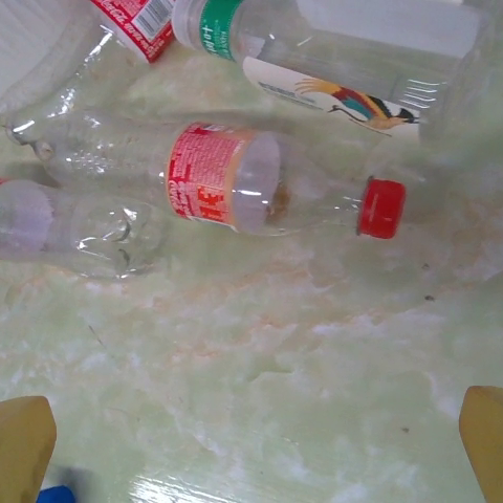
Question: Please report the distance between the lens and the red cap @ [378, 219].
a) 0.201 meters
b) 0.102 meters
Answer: a)

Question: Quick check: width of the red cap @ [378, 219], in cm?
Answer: 1.9 centimeters.

